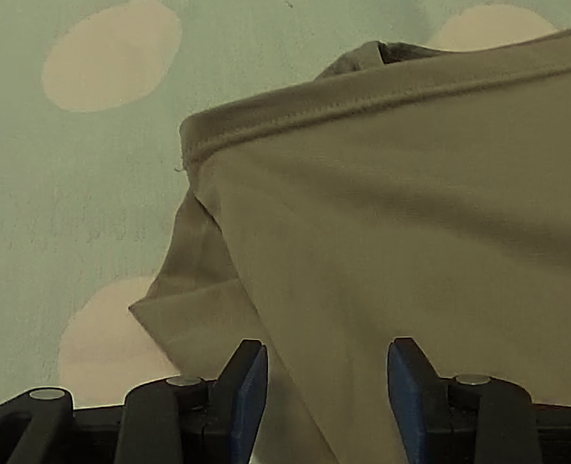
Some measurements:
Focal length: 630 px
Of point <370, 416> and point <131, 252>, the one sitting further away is point <131, 252>.
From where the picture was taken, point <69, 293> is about 244 mm away.
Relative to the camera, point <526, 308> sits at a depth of 202 mm.
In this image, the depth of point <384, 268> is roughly 214 mm.
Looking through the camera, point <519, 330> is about 200 mm away.
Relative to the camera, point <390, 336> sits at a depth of 205 mm.
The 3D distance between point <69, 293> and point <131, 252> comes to 31 mm.
